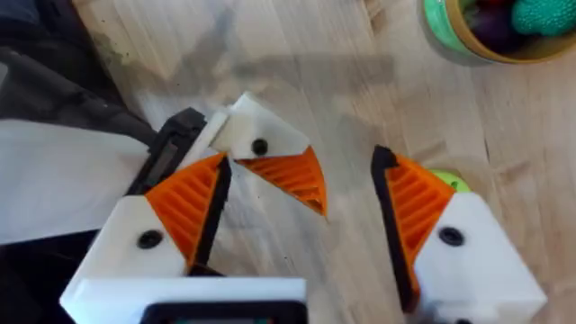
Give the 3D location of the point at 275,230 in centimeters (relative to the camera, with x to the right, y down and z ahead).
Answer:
(-2.1, 9.5, 42.6)

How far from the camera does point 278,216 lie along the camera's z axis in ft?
1.38

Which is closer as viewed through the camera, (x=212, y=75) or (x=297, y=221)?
(x=212, y=75)

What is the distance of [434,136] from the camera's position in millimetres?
402

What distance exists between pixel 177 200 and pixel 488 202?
1.363 feet

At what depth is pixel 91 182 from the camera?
6.62 inches

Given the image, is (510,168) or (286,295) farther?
(510,168)

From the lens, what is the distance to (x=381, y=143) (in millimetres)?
401

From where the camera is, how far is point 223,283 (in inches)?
3.83

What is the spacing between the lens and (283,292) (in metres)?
0.10

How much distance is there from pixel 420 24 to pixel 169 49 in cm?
28.3

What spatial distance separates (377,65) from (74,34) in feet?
1.11

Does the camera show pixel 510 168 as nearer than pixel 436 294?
No

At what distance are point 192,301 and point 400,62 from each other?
35.7 centimetres

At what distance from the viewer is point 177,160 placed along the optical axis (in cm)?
20.1

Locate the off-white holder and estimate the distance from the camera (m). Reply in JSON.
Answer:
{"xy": [256, 135], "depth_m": 0.212}

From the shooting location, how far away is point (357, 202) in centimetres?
42.0

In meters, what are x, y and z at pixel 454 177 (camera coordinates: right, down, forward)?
(0.196, 0.025, 0.398)
